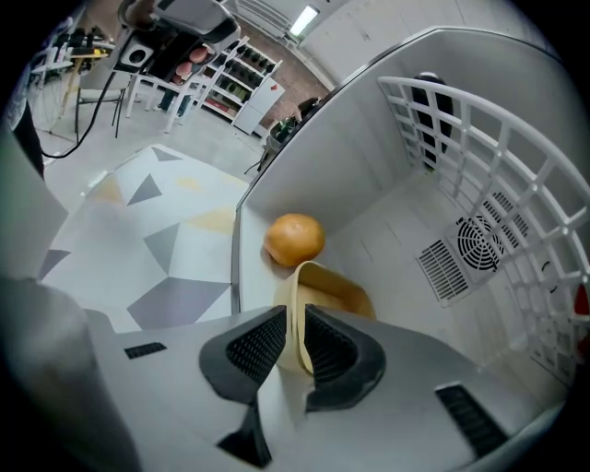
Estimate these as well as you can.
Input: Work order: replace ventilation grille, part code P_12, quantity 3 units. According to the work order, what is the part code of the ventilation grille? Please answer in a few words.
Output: Part code P_12
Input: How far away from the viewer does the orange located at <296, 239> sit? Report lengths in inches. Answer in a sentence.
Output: The orange located at <296, 239> sits about 6.4 inches away.
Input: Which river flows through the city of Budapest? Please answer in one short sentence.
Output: The Danube flows through Budapest.
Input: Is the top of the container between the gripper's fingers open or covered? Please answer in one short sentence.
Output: The top of the container is open.
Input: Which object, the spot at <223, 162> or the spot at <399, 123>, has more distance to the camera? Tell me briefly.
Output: Looks like the spot at <223, 162>.
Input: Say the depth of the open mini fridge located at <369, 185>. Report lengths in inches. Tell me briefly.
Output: Maybe 8.6 inches.
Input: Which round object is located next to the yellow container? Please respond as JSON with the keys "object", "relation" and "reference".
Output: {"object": "orange", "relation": "next to", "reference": "yellow container"}
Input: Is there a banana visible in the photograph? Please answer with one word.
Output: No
